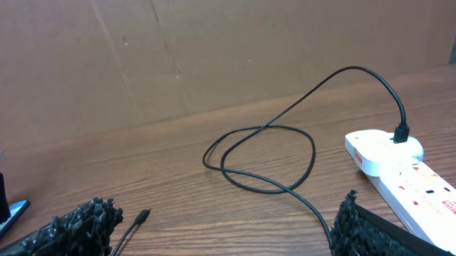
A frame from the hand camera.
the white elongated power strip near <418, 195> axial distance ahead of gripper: 12.5 cm
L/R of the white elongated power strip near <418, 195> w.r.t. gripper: Right
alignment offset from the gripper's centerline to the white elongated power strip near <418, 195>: 20.8 cm to the right, then 10.0 cm down
